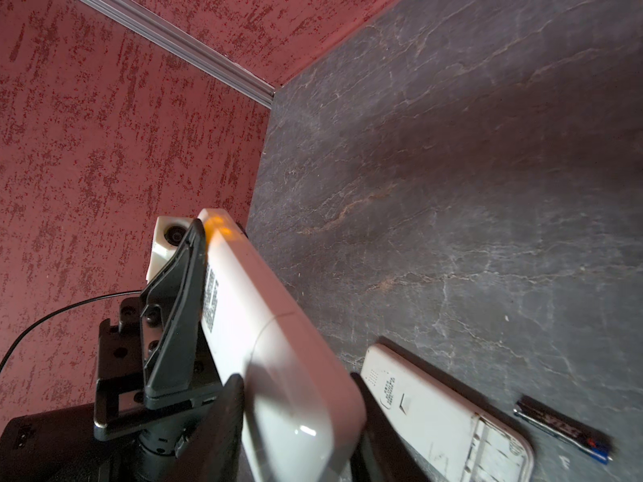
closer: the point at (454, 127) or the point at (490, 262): the point at (490, 262)
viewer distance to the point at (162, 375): 0.13 m
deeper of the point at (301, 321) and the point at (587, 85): the point at (587, 85)
